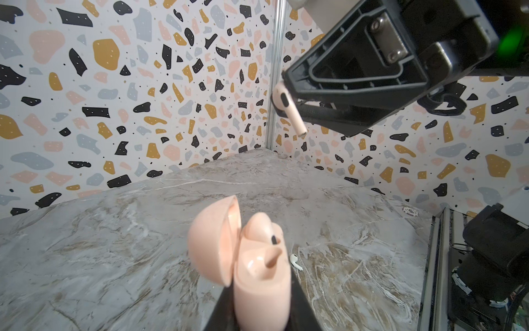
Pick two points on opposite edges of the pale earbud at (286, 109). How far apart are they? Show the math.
Actual size ≈ 3.1 cm
Opposite edges: (275, 85), (300, 137)
Size in pixels = √((300 − 275)² + (137 − 85)²) = 58 px
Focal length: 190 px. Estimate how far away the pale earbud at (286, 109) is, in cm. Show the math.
Distance from the camera = focal length × actual size / size in pixels = 190 × 3.1 / 58 = 10.2 cm
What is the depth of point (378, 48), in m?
0.117
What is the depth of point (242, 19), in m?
0.678
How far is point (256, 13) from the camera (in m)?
0.709
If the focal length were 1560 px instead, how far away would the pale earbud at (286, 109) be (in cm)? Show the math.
Distance from the camera = focal length × actual size / size in pixels = 1560 × 3.1 / 58 = 83.4 cm
